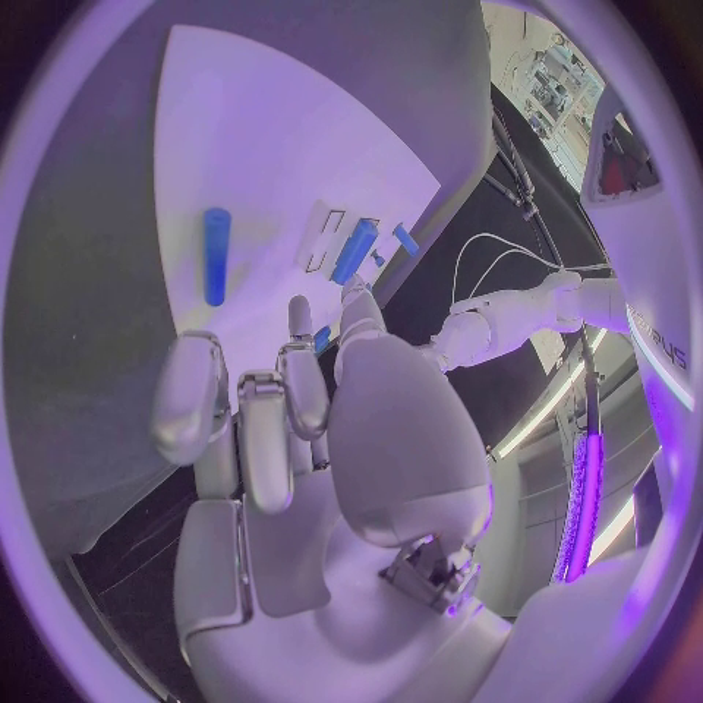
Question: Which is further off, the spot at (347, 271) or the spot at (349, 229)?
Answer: the spot at (347, 271)

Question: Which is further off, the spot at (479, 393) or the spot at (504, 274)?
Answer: the spot at (479, 393)

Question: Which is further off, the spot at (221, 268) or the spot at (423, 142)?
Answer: the spot at (423, 142)

